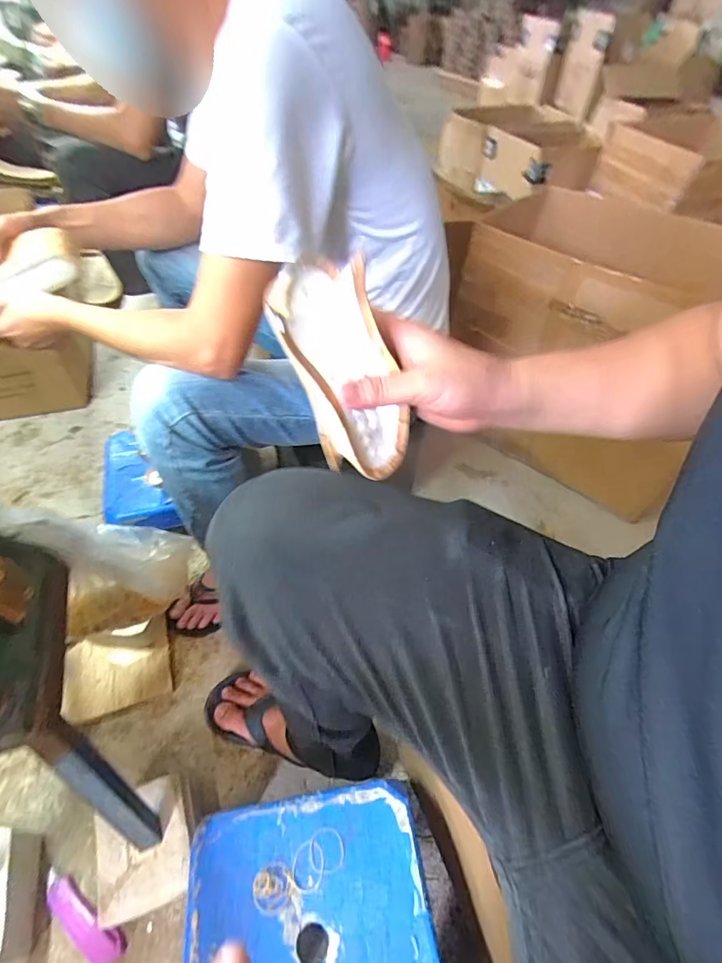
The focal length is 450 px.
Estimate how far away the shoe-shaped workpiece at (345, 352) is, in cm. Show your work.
Edges: (306, 264), (377, 480)
Physical span: about 18.4 cm
Apparent span = sqrt((377 - 306)^2 + (480 - 264)^2) = 227 px
Depth = focal length * physical span / apparent span = 450 * 18.4 / 227 = 36.5 cm
